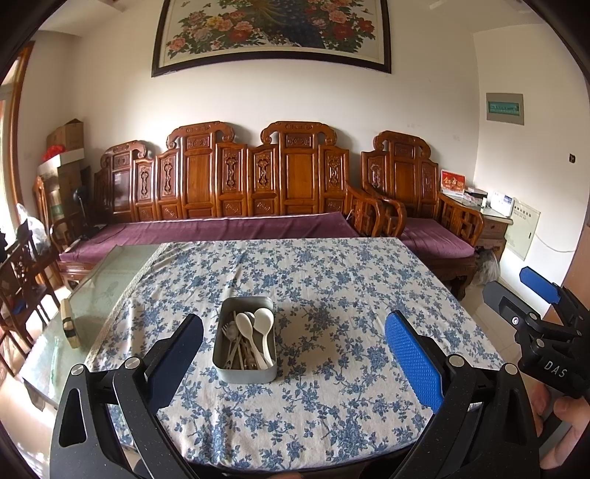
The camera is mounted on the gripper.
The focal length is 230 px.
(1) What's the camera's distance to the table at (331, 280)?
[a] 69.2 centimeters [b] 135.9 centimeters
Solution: a
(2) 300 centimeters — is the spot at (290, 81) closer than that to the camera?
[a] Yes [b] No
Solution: a
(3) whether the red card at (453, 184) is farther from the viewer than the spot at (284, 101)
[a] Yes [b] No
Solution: a
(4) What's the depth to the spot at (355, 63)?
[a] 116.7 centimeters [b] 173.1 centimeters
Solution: a
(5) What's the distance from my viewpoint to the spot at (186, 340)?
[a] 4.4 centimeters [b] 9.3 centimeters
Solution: b
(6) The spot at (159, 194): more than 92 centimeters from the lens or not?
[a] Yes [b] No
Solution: a
